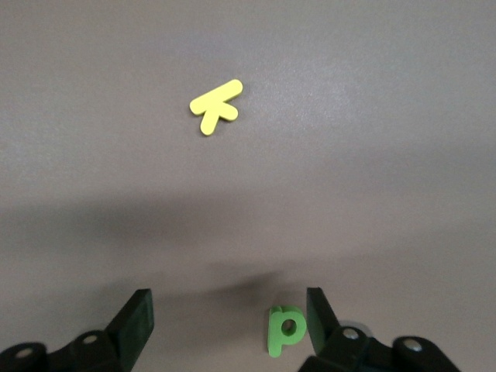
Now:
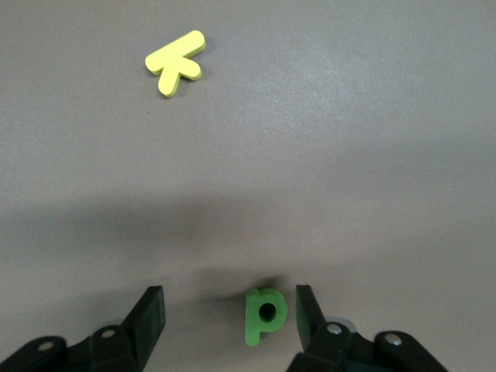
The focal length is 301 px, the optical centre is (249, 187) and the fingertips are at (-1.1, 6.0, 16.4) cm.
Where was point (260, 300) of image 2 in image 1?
[282, 317]
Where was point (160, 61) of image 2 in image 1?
[203, 105]
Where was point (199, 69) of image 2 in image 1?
[237, 112]
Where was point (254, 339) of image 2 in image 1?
[276, 351]
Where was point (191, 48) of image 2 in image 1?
[230, 95]
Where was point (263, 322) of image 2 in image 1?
[285, 335]
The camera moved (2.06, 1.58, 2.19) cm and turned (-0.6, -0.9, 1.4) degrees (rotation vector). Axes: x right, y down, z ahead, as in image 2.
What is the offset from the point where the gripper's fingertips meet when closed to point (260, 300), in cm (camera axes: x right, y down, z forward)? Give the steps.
Same point in image 1: (282, 317)
Lens distortion: small
Corrected for the turn = (282, 317) rotated by (0.6, 0.9, -1.4) degrees = (290, 313)
Parallax in x = 290 - 260 = 30 px
Pixels from centre = 290 - 249 = 41 px
Depth = (focal length × move right - pixels from centre × move ahead) / parallax = (301 × 2.06 - 41 × 2.19) / 30 = (620.06 - 89.79) / 30 = 530.27 / 30 = 17.7 cm
Right of the camera = (x - centre x) × depth / focal length = (260 - 249) × 17.7 / 301 = 0.6 cm
Down from the camera = (y - centre y) × depth / focal length = (300 - 187) × 17.7 / 301 = 6.6 cm
Offset = (right, down, depth) - fingertips = (0.6, 6.6, 17.7) - (-1.1, 6.0, 16.4) = (1.7, 0.6, 1.3) cm
Between the fingers? maybe
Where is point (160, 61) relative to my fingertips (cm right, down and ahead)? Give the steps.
Same point in image 1: (203, 105)
Lens distortion: small
Corrected for the turn = (203, 105) rotated by (0.6, 0.9, -1.4) degrees = (206, 103)
Parallax in x = 206 - 160 = 46 px
Pixels from centre = 206 - 249 = -43 px
Depth = (focal length × move right - pixels from centre × move ahead) / parallax = (301 × 2.06 - (-43) × 2.19) / 46 = (620.06 - (-94.17)) / 46 = 714.23 / 46 = 15.5 cm
Right of the camera = (x - centre x) × depth / focal length = (160 - 249) × 15.5 / 301 = -4.6 cm
Down from the camera = (y - centre y) × depth / focal length = (61 - 187) × 15.5 / 301 = -6.5 cm
Offset = (right, down, depth) - fingertips = (-4.6, -6.5, 15.5) - (-1.1, 6.0, 16.4) = (-3.5, -12.5, -0.9) cm
Between the fingers? no
